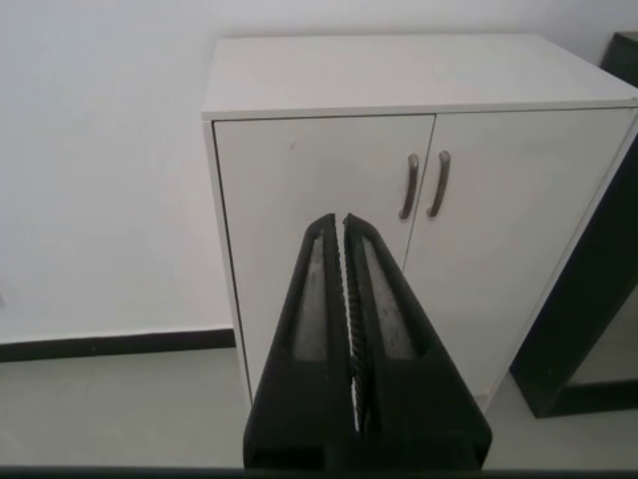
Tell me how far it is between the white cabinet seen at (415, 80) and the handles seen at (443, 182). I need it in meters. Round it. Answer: 0.11 m
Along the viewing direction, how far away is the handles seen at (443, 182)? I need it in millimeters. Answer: 486 mm
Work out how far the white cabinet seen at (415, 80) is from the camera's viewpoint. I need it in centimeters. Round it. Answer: 47 cm
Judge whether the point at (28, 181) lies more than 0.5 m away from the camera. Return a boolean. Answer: True
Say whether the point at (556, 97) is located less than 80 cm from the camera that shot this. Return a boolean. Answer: True
